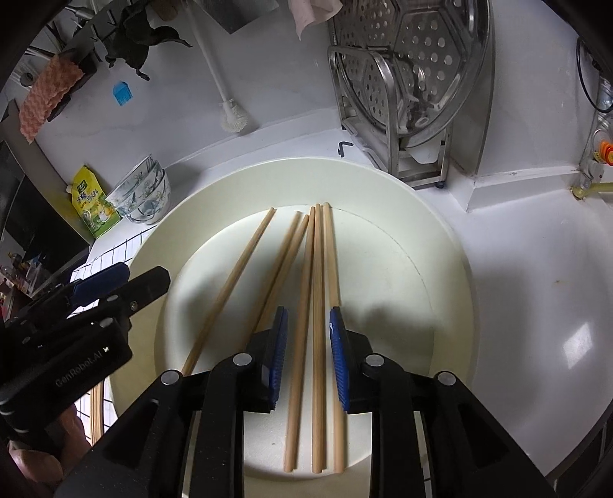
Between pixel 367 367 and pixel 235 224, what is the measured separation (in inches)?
9.06

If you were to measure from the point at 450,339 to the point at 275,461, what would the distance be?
0.147 meters

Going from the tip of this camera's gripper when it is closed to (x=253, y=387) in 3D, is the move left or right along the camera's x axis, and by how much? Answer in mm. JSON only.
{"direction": "left", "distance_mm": 19}

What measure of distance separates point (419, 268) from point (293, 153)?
0.983 feet

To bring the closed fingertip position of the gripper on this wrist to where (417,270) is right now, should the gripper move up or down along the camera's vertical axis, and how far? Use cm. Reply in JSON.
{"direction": "up", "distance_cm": 2.9}

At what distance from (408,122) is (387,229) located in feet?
0.361

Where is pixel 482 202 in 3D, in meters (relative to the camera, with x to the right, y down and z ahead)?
(0.210, -0.070, 0.218)

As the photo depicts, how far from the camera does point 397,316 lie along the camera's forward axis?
16.7 centimetres

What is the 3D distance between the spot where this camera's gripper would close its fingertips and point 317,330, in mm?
47

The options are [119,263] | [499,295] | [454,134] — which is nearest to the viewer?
[119,263]

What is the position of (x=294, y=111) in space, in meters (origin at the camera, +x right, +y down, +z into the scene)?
(-0.024, -0.274, 0.368)

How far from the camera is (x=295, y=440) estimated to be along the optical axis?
13.0 centimetres

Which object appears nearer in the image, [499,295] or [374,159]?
[499,295]

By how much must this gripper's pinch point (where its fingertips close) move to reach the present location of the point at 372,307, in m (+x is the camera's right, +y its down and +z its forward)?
(0.049, -0.001, 0.046)

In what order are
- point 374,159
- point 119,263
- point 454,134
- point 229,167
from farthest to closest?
point 229,167 → point 374,159 → point 454,134 → point 119,263

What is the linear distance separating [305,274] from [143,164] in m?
0.328

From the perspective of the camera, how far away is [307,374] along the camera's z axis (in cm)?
15.9

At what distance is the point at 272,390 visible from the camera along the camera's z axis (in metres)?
0.070

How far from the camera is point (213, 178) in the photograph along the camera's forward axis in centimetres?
39.6

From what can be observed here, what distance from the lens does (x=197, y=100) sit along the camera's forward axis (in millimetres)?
312

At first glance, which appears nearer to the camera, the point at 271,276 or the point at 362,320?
the point at 362,320

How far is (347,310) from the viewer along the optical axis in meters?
0.180

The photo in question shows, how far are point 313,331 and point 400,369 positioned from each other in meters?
0.109

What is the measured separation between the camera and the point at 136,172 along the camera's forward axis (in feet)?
0.929

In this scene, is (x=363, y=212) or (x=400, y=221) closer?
(x=400, y=221)

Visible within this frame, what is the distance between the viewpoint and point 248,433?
0.139 metres

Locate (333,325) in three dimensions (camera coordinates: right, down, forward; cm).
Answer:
(1.2, 3.0, 10.9)
